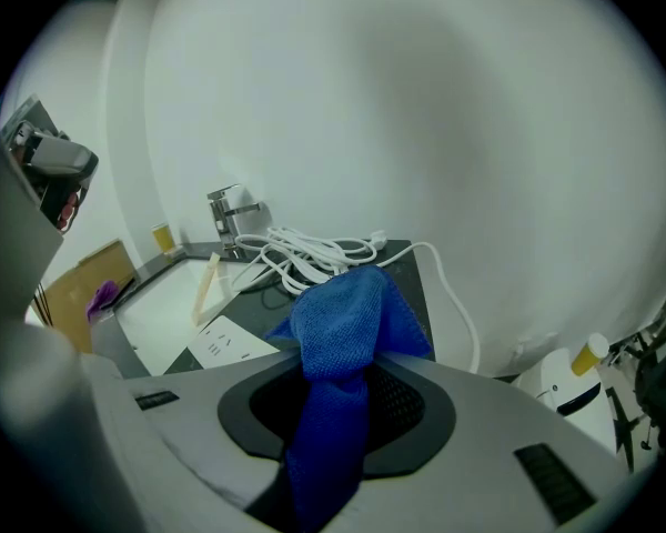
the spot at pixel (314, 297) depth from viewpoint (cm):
10.7
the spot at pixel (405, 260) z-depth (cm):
32.0
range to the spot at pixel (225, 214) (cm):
47.6
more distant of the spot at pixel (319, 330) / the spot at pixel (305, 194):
spot at pixel (305, 194)
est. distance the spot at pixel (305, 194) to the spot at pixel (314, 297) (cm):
39.6
